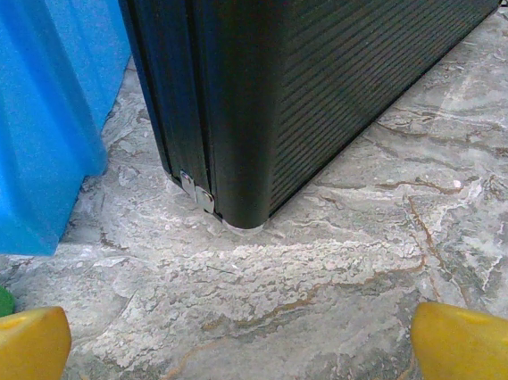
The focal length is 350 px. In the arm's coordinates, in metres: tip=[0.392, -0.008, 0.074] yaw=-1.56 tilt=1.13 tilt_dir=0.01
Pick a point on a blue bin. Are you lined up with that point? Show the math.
Blue bin: pixel (41, 47)
Spot straight below the gripper: (242, 371)
Error right in the picture ≈ -0.073 m
Error up in the picture ≈ 0.093 m
Picture right, in the arm's axes = (cos(yaw), sin(yaw)) = (cos(-1.56), sin(-1.56)) = (0.011, -1.000)
Picture up, in the arm's axes = (-sin(yaw), cos(yaw)) = (1.000, 0.011)
Move = error right × picture right + error up × picture up = -0.073 × (0.011, -1.000) + 0.093 × (1.000, 0.011) = (0.092, 0.074) m
New position = tip + move = (0.392, -0.008) + (0.092, 0.074) = (0.484, 0.066) m
Length of the move = √(0.092² + 0.074²) = 0.118 m
Lined up (within 0.02 m)? 0.118 ≥ 0.02, so no
